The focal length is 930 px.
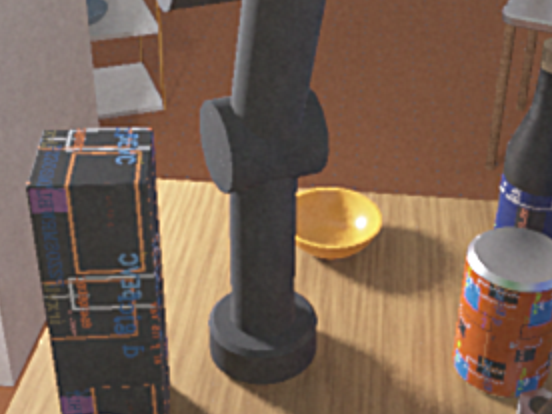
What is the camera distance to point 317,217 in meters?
0.881

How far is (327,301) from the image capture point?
795 millimetres

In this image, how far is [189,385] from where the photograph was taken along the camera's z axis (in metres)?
0.716

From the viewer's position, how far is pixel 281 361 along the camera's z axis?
70.0cm

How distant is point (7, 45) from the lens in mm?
1673

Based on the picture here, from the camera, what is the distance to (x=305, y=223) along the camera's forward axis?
0.875 meters

